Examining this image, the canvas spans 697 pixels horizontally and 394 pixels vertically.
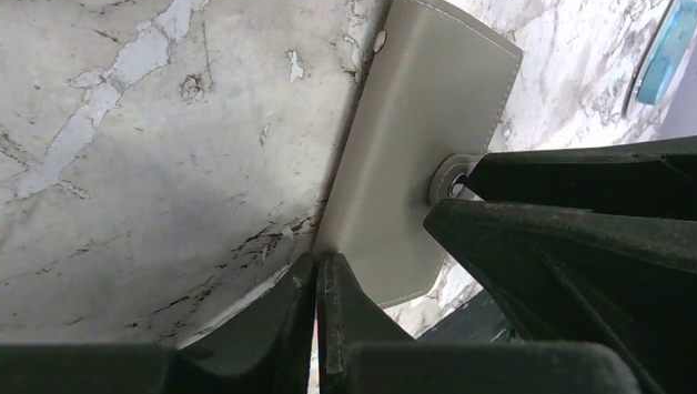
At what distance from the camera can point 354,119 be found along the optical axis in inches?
5.79

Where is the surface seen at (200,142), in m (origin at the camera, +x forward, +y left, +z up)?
(0.112, 0.035, 0.013)

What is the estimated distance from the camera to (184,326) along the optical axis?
13.1 cm

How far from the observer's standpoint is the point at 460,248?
14.5 centimetres

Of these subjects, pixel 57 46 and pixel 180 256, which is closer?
pixel 57 46

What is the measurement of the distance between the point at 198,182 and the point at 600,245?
97mm

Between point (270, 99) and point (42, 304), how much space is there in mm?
69

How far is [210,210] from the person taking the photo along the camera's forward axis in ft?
0.401

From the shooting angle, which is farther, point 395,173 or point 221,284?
point 395,173

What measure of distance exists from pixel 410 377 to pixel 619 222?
0.100 metres

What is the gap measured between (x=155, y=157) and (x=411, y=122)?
0.079m

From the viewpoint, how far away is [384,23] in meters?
0.144

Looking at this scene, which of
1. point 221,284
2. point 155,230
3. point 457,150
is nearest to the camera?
point 155,230

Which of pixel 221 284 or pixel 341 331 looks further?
pixel 221 284

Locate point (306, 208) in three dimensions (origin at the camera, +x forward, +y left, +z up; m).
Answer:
(0.150, 0.013, -0.003)

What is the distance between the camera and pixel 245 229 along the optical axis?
134 millimetres

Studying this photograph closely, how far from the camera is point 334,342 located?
0.080 m

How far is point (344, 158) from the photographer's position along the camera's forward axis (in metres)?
0.149

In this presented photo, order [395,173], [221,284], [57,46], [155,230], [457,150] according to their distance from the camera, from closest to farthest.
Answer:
[57,46]
[155,230]
[221,284]
[395,173]
[457,150]

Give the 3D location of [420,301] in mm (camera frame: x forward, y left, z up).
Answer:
(244, -36, -53)

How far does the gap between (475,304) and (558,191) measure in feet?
0.573

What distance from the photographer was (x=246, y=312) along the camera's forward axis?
0.094 meters
